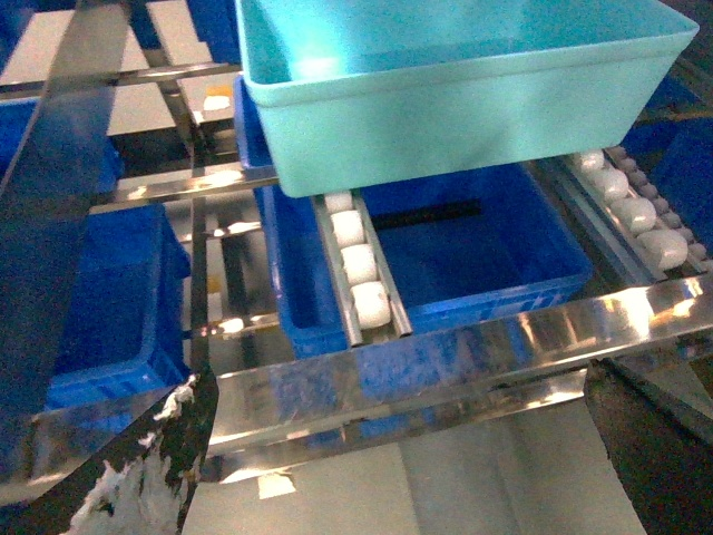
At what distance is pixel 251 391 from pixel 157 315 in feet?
1.25

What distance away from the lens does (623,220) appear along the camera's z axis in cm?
37.9

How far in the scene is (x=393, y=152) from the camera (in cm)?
36.6

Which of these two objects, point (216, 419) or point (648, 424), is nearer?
point (648, 424)

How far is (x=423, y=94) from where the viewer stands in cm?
33.0

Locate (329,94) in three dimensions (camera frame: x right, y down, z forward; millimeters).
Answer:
(-25, -124, 311)

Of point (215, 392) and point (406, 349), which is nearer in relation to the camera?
point (215, 392)

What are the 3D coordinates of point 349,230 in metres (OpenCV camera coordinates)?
(-0.013, -0.036, 0.367)

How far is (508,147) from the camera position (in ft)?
1.28

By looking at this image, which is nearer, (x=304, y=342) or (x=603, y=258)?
(x=603, y=258)

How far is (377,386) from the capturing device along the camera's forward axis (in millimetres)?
277

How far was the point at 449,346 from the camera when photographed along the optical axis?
0.29 m

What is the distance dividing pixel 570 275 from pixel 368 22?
0.42m

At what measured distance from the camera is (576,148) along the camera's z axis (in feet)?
1.36

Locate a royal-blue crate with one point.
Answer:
(467,244)

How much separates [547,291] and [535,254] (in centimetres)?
14.9

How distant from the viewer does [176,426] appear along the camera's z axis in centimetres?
7.9

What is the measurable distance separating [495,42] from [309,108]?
34.9cm
